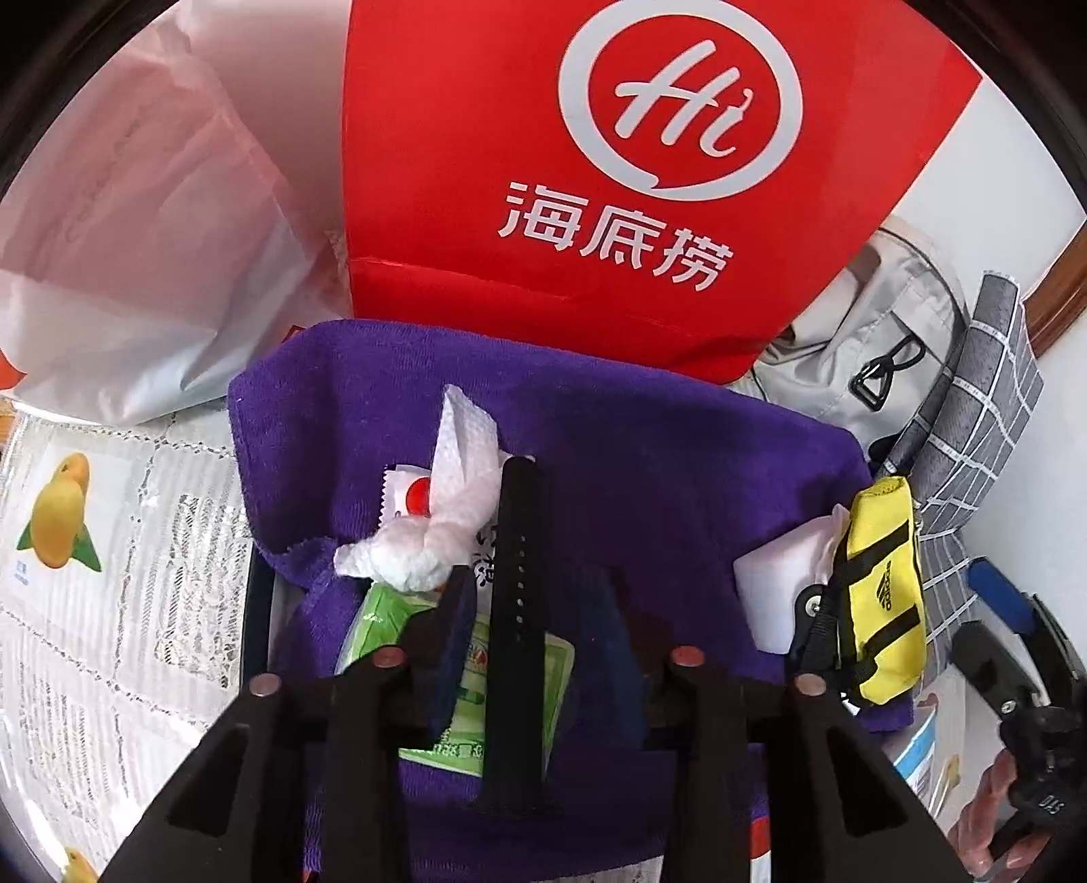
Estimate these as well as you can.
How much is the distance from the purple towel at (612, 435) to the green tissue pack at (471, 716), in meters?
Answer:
0.141m
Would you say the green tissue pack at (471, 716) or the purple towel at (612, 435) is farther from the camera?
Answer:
The purple towel, it's more distant.
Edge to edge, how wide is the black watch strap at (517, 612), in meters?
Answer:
I'd estimate 0.017m.
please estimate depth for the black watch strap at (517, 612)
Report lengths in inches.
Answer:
It's about 5.2in away.
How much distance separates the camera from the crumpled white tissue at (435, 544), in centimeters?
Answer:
That's 13.1cm.
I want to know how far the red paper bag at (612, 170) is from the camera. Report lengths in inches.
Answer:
Close to 4.6in.
